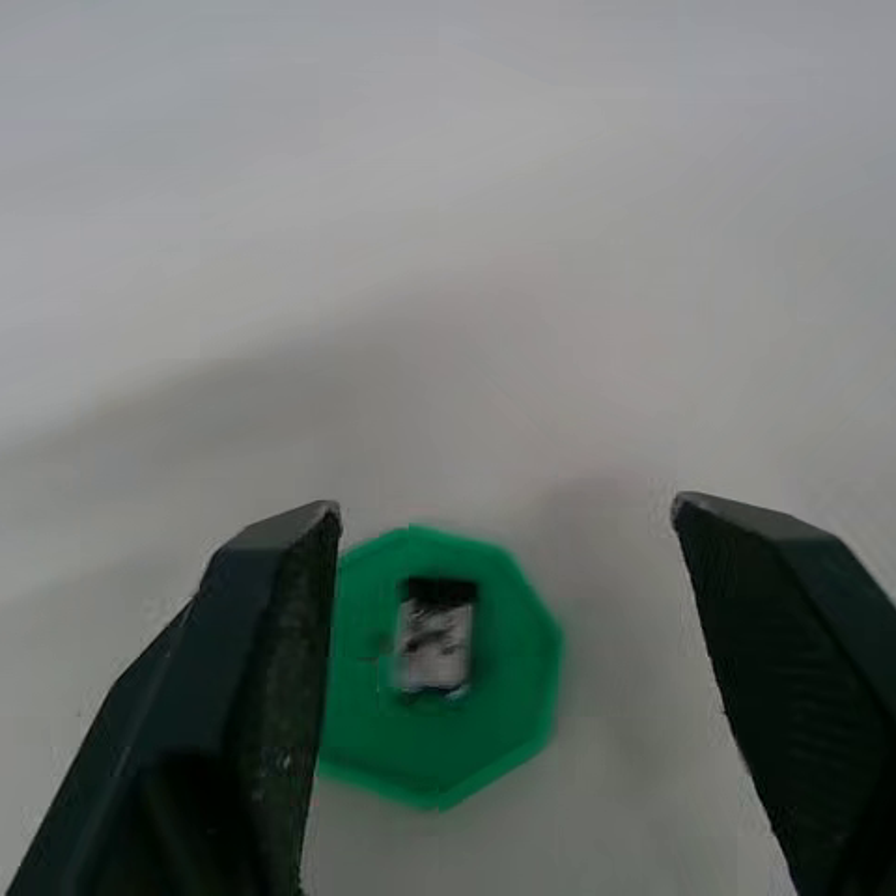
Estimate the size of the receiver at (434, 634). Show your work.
Real size ≈ 2.0 cm
Opposite edges: (428, 693), (440, 578)
Size in pixels = √((440 − 428)² + (693 − 578)²) = 116 px
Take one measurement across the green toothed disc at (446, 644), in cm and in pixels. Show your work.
Real size ≈ 4.7 cm
Opposite edges: (431, 810), (457, 536)
Size in pixels = √((457 − 431)² + (810 − 536)²) = 275 px
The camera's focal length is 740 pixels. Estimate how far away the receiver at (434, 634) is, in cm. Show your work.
Depth = focal length × real size / size in pixels = 740 × 2.0 / 116 = 12.8 cm
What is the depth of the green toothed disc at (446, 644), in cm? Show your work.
Depth = focal length × real size / size in pixels = 740 × 4.7 / 275 = 12.6 cm
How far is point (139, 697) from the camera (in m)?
0.061
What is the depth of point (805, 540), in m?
0.073
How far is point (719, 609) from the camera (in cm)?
8.6
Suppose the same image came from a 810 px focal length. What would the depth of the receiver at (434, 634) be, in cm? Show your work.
Depth = focal length × real size / size in pixels = 810 × 2.0 / 116 = 14.0 cm
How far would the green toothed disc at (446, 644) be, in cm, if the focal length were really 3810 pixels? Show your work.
Depth = focal length × real size / size in pixels = 3810 × 4.7 / 275 = 65.1 cm
